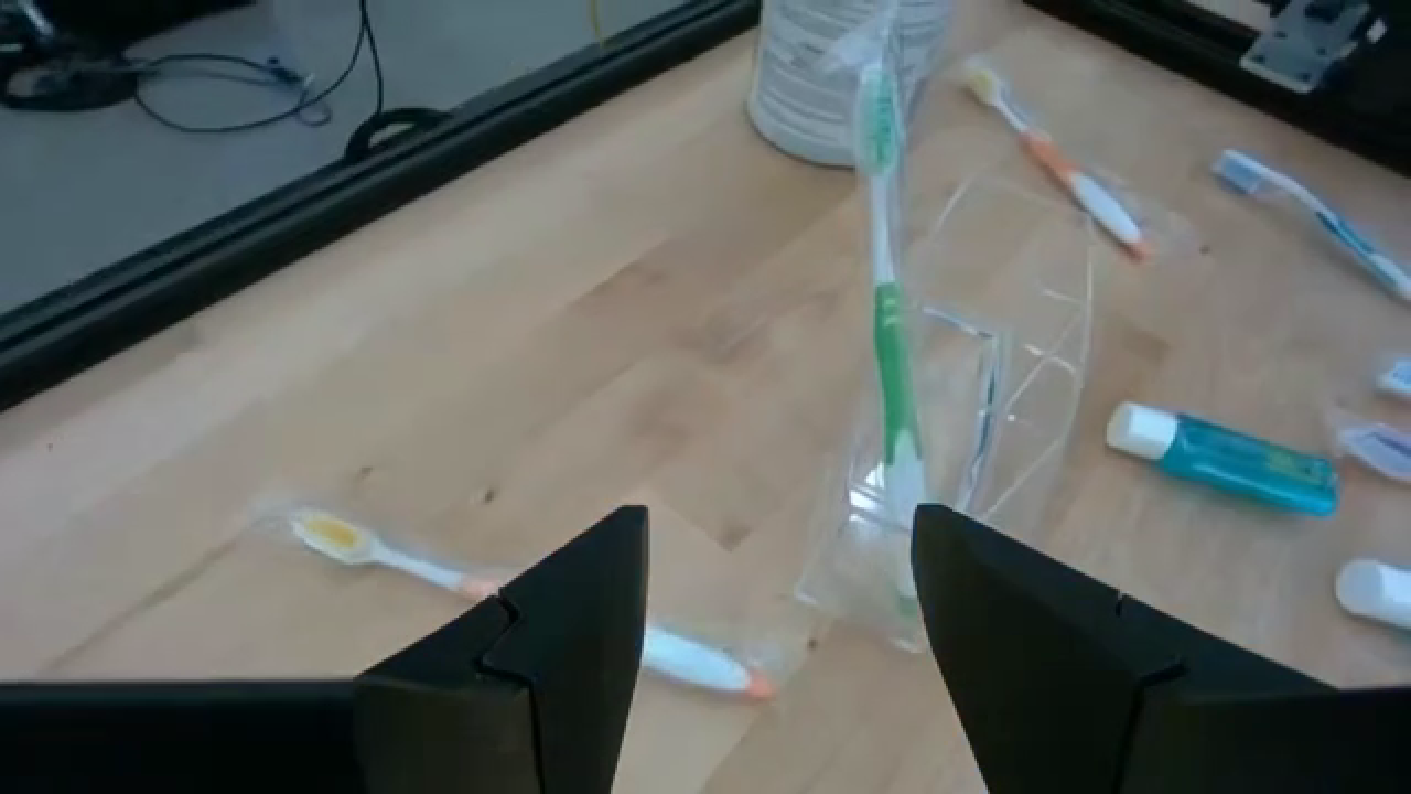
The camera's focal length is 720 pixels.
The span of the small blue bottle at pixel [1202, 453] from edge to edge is 2.6cm.
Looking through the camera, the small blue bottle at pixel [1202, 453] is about 31.1cm away.
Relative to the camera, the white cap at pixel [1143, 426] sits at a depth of 31.5cm.
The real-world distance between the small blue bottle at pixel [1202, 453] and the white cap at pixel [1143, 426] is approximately 2.7cm.
